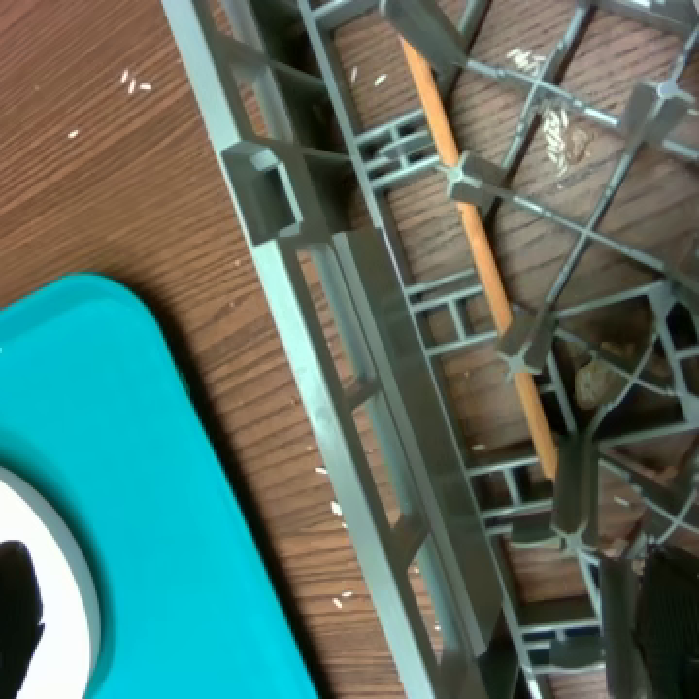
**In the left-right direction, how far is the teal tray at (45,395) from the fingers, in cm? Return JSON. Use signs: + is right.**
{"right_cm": -16.9}

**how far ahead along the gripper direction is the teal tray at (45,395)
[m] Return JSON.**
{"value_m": 0.244}

